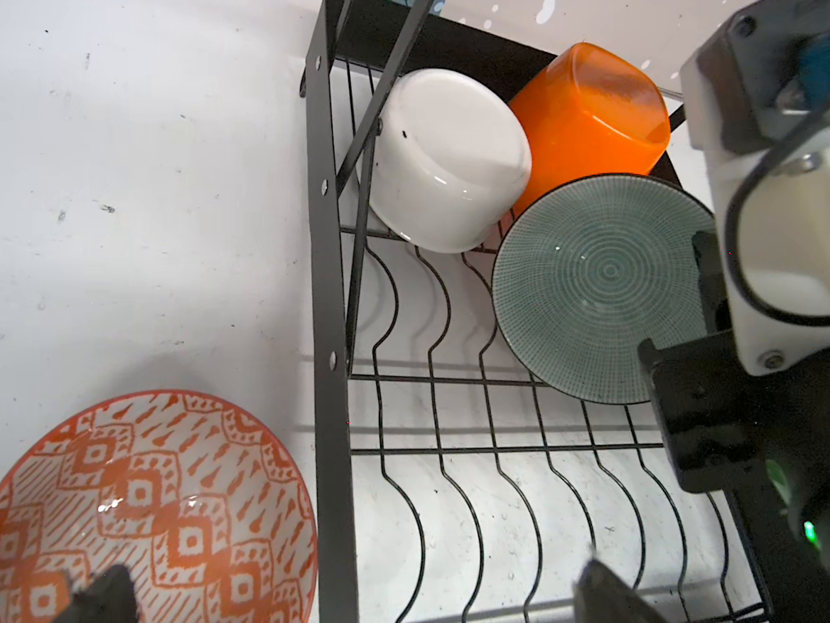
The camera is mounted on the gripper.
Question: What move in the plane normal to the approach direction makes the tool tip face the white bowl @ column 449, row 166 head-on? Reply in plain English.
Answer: Lining up the fingers on the white bowl @ column 449, row 166 means moving them 5.9 centimeters to the right and 3.3 centimeters up.

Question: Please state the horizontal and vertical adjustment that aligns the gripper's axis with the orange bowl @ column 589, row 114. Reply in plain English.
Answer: For a straight-on approach to the orange bowl @ column 589, row 114, shift the end effector 15.5 centimeters to the right and 5.4 centimeters up.

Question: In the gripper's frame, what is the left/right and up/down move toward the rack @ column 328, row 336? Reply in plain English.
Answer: Aligning the claw with the rack @ column 328, row 336 in the gripper's own frame takes 1.0 centimeters to the left and 2.9 centimeters down.

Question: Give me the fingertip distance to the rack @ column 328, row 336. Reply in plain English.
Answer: The rack @ column 328, row 336 sits 14.7 centimeters from the gripper's fingertips.

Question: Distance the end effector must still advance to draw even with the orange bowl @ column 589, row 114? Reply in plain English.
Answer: The remaining forward travel before the fingers are even with the orange bowl @ column 589, row 114 is 26.2 centimeters.

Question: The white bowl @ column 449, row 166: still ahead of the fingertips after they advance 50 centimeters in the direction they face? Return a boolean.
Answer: False

